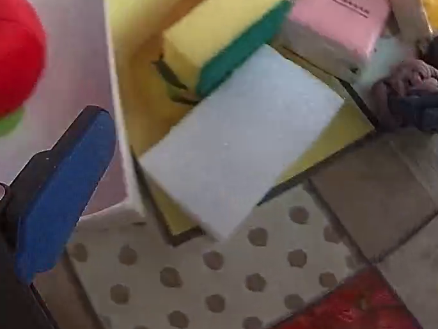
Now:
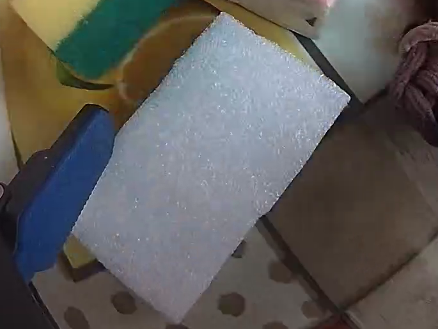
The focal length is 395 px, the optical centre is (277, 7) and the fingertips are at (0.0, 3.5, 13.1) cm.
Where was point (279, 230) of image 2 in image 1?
[330, 205]
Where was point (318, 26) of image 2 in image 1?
[357, 75]
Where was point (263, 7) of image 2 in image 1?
[321, 60]
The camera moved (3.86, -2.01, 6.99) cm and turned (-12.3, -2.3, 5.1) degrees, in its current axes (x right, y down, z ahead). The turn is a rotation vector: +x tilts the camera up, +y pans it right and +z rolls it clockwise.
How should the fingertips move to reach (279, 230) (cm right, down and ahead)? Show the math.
Same point in image 1: (330, 205)
Lens distortion: large, but it mostly cancels out here
Corrected for the turn = (330, 205) rotated by (12.3, 2.3, -5.1) degrees = (354, 103)
Parallax in y = 103 - 230 = -127 px
Pixels from centre = 103 - 7 = 96 px
Depth = (focal length * move down - pixels from centre * move ahead) / parallax = (395 * (-2.01) - 96 * 6.99) / (-127) = (-793.95 - 671.04) / (-127) = -1464.99 / (-127) = 11.5 cm
Right of the camera ~ 0.1 cm
Down from the camera ~ 7.3 cm
From the fingertips = (right, down, depth) - fingertips = (0.1, 7.3, 11.5) - (0.0, 3.5, 13.1) = (0.1, 3.8, -1.6) cm
Between the fingers? no
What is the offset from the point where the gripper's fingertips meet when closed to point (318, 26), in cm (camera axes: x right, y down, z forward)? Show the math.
Same point in image 1: (357, 75)
Lens distortion: small
Corrected for the turn = (357, 75) rotated by (12.3, 2.3, -5.1) degrees = (375, -18)
Parallax in x = 375 - 318 = 57 px
Pixels from centre = 375 - 277 = 98 px
Depth = (focal length * move right - pixels from centre * move ahead) / parallax = (395 * 3.86 - 98 * 6.99) / 57 = (1524.7 - 685.02) / 57 = 839.68 / 57 = 14.7 cm
Right of the camera = (x - centre x) * depth / focal length = (318 - 277) * 14.7 / 395 = 1.5 cm
Down from the camera = (y - centre y) * depth / focal length = (26 - 7) * 14.7 / 395 = 0.7 cm
From the fingertips = (right, down, depth) - fingertips = (1.5, 0.7, 14.7) - (0.0, 3.5, 13.1) = (1.5, -2.8, 1.6) cm
Between the fingers? no
